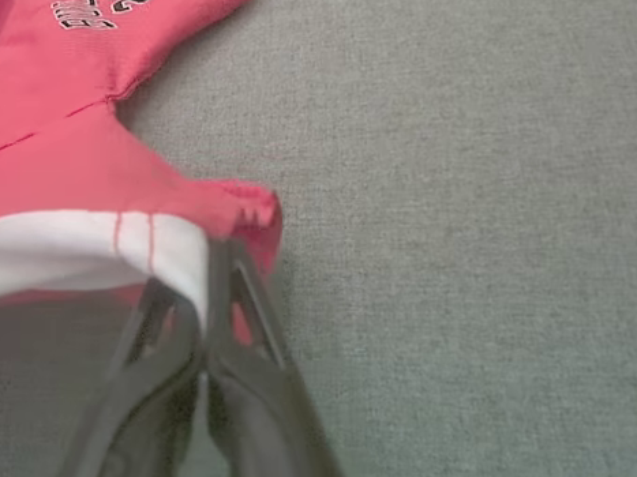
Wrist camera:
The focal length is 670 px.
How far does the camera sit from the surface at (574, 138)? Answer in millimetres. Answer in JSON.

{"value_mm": 250}

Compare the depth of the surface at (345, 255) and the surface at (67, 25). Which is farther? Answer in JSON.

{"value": "surface at (67, 25)"}

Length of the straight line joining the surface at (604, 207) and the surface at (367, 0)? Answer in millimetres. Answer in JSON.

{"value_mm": 143}

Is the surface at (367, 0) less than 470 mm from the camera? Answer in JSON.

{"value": true}

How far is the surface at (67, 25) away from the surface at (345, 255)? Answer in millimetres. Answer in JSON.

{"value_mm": 189}

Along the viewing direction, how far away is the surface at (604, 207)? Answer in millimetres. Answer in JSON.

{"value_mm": 235}

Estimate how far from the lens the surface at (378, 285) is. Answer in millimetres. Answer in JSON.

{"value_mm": 229}

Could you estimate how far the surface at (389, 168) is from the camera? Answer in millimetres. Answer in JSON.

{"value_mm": 253}

